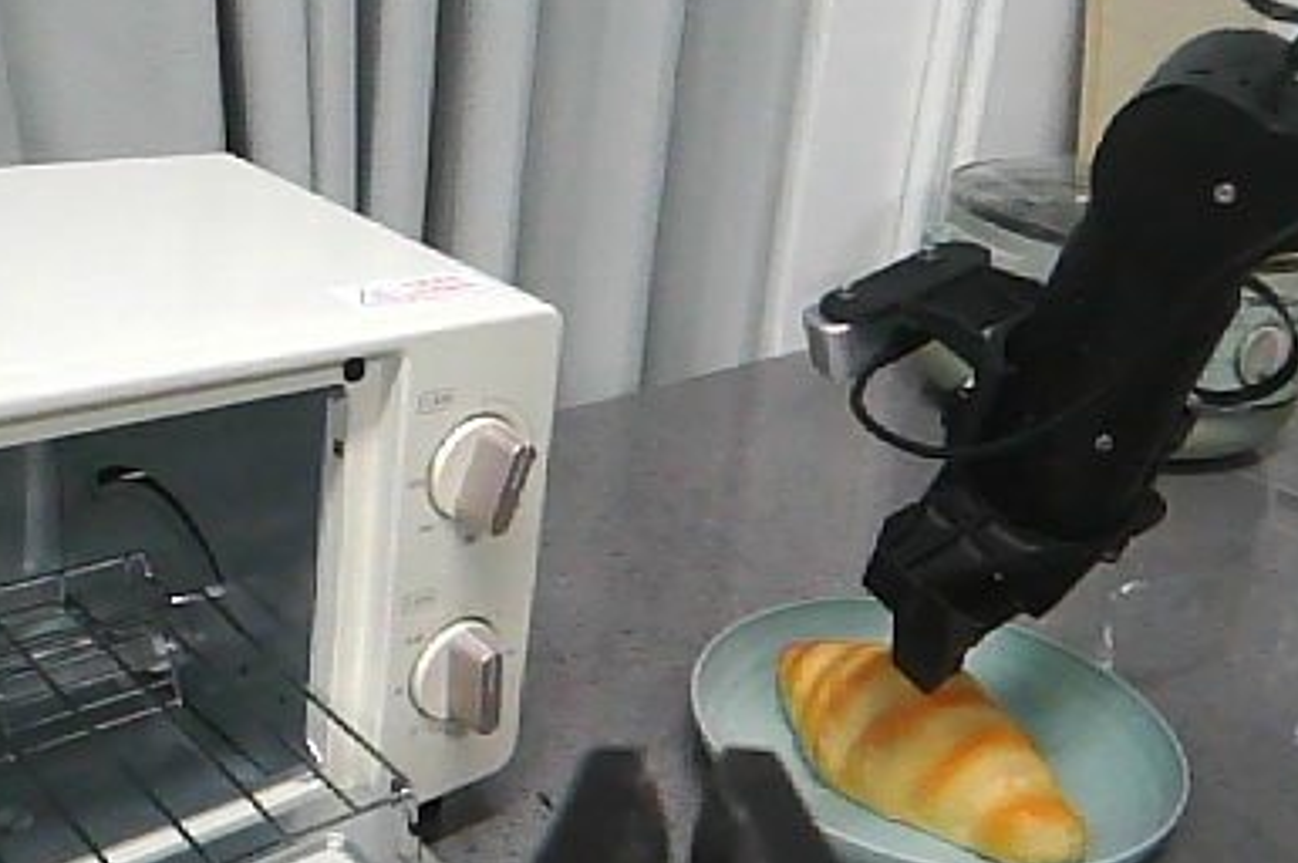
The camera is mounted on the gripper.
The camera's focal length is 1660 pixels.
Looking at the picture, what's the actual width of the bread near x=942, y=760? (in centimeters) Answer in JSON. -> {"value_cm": 6.1}
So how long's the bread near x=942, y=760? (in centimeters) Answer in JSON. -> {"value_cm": 13.1}
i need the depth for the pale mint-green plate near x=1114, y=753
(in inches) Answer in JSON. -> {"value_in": 27.7}
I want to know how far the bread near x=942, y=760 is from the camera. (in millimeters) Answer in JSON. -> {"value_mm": 628}
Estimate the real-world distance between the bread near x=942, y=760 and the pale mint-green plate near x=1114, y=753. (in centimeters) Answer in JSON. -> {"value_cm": 11.3}
